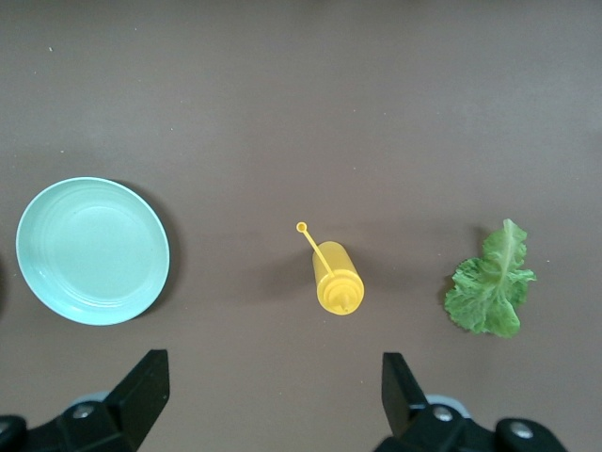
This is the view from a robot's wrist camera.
Q: which closer to fingertip, the yellow squeeze bottle located at x=336, y=281 or the mint green plate located at x=91, y=251
A: the yellow squeeze bottle
Q: What's the sideways correction so the jaws line up with the lettuce leaf located at x=492, y=286?
A: right by 270 millimetres
Q: What distance along the pointing axis separates the jaws from the lettuce leaf located at x=492, y=286?
A: about 320 millimetres
